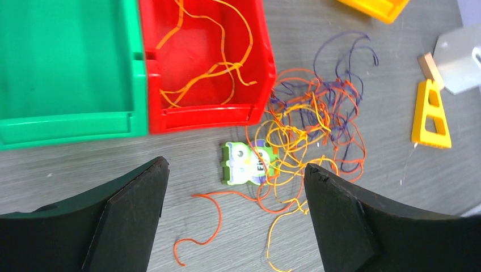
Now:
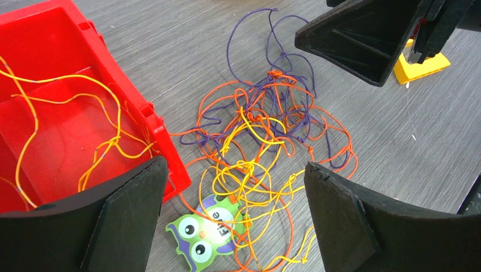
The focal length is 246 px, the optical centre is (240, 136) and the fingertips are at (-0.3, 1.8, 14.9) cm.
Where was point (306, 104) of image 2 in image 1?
[349, 117]
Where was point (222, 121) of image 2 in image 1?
[293, 94]
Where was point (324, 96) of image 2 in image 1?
[359, 118]
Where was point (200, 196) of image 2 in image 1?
[256, 136]
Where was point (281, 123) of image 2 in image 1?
[328, 119]
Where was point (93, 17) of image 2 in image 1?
out of view
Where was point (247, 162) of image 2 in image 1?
[300, 131]
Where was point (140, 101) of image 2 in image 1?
[269, 49]
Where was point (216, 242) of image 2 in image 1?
[253, 172]
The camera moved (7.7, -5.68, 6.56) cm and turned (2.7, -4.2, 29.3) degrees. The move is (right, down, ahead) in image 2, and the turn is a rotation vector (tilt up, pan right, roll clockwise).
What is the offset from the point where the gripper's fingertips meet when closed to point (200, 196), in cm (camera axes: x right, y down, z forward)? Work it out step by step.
In image 1: (256, 136)
Lens distortion: small
Corrected for the turn = (256, 136) rotated by (-2.7, 4.2, -29.3) degrees = (274, 135)
Parallax in x = 274 - 200 = 74 px
Pixels from centre = 274 - 240 = 34 px
Depth = (focal length · move right - pixels from centre · move ahead) / parallax = (246 · 7.7 - 34 · 6.56) / 74 = (1894.2 - 223.04) / 74 = 1671.16 / 74 = 22.6 cm
Right of the camera = (x - centre x) · depth / focal length = (200 - 240) · 22.6 / 246 = -3.7 cm
Down from the camera = (y - centre y) · depth / focal length = (196 - 136) · 22.6 / 246 = 5.5 cm
Offset = (right, down, depth) - fingertips = (-3.7, 5.5, 22.6) - (-0.3, 1.8, 14.9) = (-3.4, 3.7, 7.7) cm
Would the fingertips close on that exact spot? no
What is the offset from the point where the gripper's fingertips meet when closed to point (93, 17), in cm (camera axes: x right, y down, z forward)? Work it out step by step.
In image 1: out of view, so can't triangulate
Estimated depth ≈ 28.3 cm
Right of the camera ≈ -17.2 cm
Down from the camera ≈ -13.9 cm
Offset = (right, down, depth) - fingertips = (-17.2, -13.9, 28.3) - (-0.3, 1.8, 14.9) = (-16.9, -15.7, 13.4) cm
Would the fingertips close on that exact spot? no
